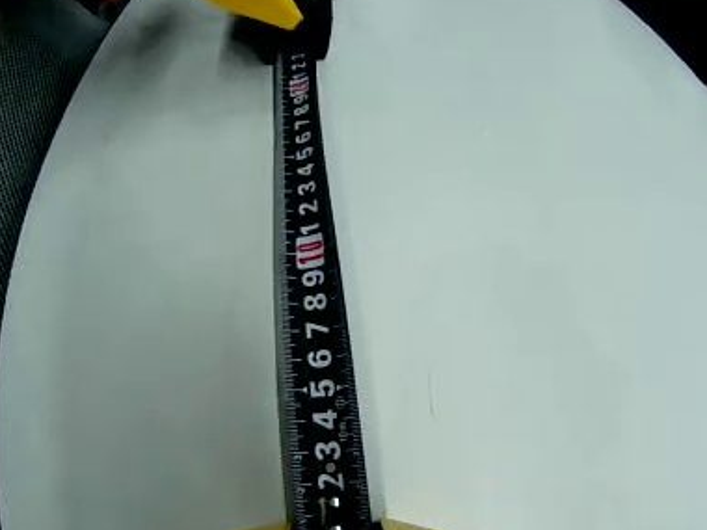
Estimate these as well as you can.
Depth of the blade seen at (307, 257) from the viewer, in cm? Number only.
14.2
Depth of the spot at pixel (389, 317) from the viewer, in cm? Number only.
14.5
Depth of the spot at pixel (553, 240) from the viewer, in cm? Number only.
16.4
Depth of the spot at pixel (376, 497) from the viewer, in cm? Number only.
11.6
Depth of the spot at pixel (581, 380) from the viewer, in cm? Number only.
13.7
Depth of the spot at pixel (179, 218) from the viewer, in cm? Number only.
16.1
